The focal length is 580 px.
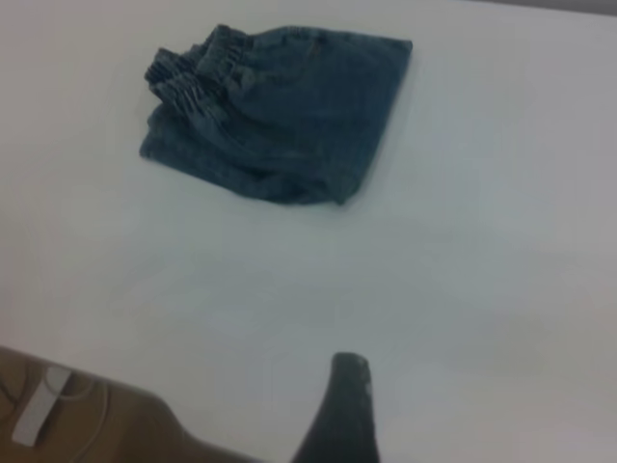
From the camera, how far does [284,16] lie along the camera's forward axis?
751mm

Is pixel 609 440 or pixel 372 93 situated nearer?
pixel 609 440

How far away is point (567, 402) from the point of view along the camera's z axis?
47.1 centimetres

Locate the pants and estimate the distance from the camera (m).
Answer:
(280, 111), 0.630 m

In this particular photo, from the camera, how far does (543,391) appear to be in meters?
0.48

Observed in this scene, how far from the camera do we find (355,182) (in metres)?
0.58

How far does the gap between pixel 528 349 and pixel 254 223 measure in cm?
28.0

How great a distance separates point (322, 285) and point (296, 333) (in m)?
0.05

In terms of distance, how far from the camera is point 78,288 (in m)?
0.58

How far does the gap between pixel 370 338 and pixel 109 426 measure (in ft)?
0.77

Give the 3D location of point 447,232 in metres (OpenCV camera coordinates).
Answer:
(0.138, -0.003, 0.561)

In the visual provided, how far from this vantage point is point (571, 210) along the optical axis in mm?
559

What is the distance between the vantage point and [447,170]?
0.60 meters

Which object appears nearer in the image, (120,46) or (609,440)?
(609,440)

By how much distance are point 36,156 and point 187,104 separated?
0.647 feet

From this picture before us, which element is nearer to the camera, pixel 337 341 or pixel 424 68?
pixel 337 341

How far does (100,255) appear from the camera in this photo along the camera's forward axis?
0.60 meters

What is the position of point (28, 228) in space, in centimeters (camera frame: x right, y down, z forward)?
(-29.1, -0.9, 62.7)
